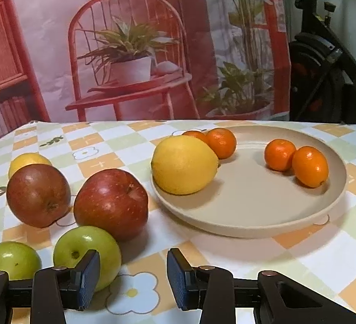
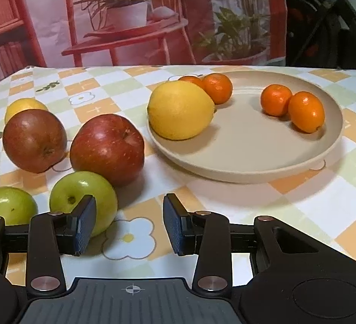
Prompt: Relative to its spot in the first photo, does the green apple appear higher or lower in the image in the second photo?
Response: Higher

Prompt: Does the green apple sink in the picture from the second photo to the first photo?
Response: Yes

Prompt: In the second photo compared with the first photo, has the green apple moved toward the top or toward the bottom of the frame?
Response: Toward the top

